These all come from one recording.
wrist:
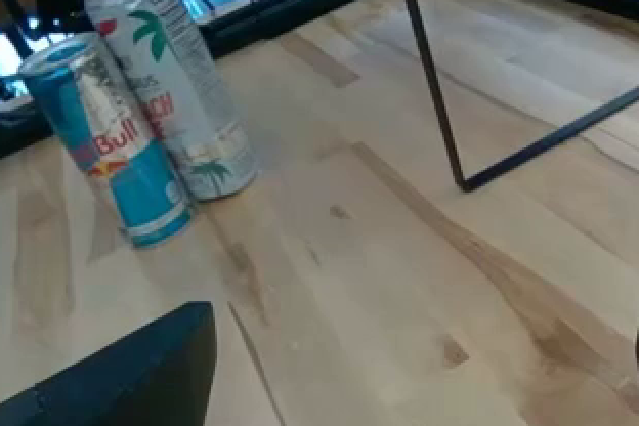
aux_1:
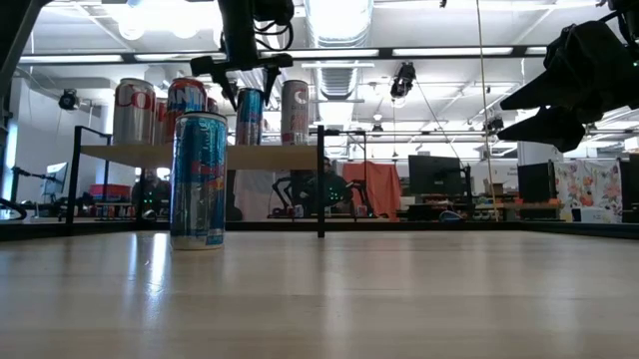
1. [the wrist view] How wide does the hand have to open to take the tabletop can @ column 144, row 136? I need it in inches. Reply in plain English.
It measures about 2.0 in.
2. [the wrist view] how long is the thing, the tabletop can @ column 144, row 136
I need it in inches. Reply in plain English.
About 5.4 in, I think.
